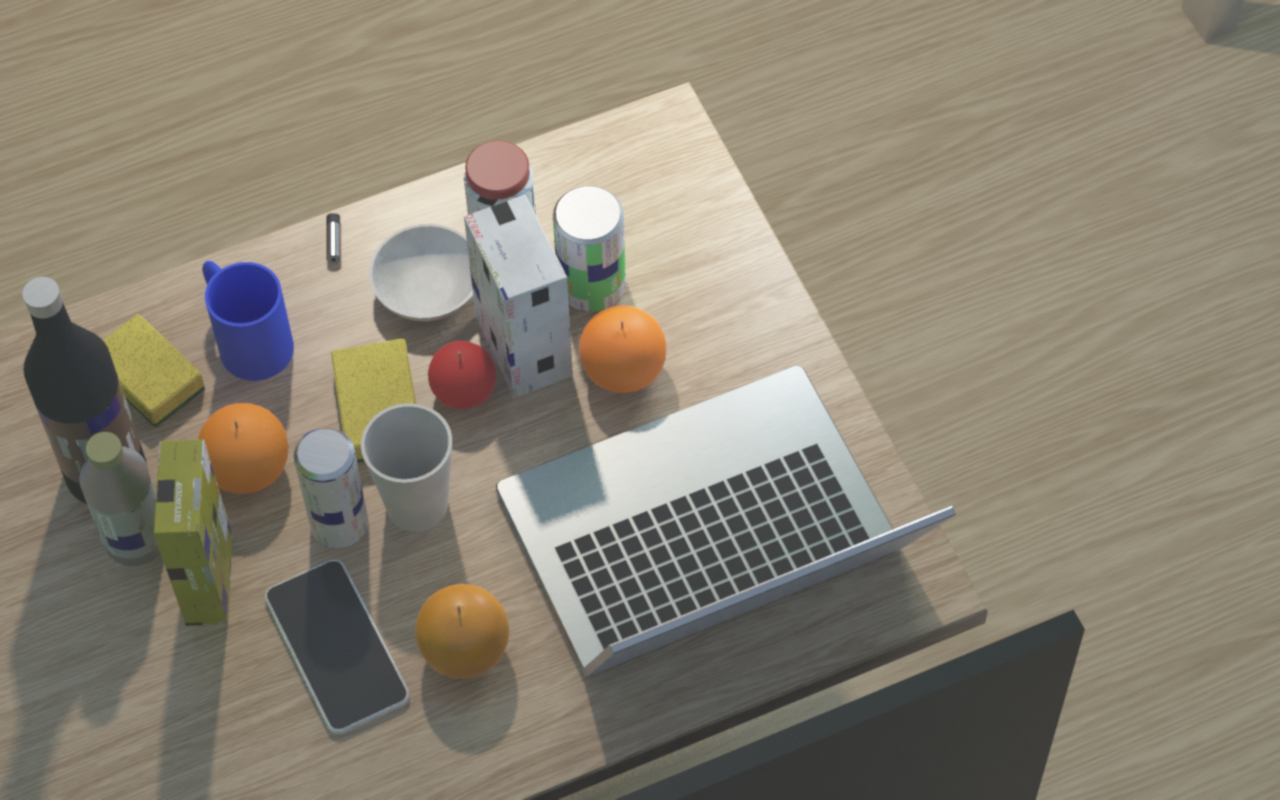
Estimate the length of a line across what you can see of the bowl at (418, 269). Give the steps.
Real span ≈ 9.7 cm
Edges: (413, 225), (425, 320)
Span in pixels = √((425 - 413)² + (320 - 225)²) = 96 px
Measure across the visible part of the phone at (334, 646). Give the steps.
Real span ≈ 7.6 cm
Edges: (298, 665), (375, 627)
Span in pixels = √((375 - 298)² + (665 - 627)²) = 86 px
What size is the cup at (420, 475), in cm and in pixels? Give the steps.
Real span ≈ 11.6 cm
Edges: (391, 407), (439, 520)
Span in pixels = √((439 - 391)² + (520 - 407)²) = 123 px
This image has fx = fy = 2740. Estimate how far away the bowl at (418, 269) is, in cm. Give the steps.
Depth = focal length · real span / span in pixels = 2740 · 9.7 / 96 = 276.9 cm
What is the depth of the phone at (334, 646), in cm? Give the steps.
Depth = focal length · real span / span in pixels = 2740 · 7.6 / 86 = 242.1 cm
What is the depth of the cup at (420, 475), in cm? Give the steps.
Depth = focal length · real span / span in pixels = 2740 · 11.6 / 123 = 258.4 cm
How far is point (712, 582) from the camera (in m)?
2.45
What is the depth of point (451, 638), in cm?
235.8
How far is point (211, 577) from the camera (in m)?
2.37
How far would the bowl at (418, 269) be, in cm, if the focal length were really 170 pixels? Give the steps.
Depth = focal length · real span / span in pixels = 170 · 9.7 / 96 = 17.2 cm
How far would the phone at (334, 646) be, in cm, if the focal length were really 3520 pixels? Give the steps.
Depth = focal length · real span / span in pixels = 3520 · 7.6 / 86 = 311.1 cm
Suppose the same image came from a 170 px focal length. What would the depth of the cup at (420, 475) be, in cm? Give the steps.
Depth = focal length · real span / span in pixels = 170 · 11.6 / 123 = 16.0 cm
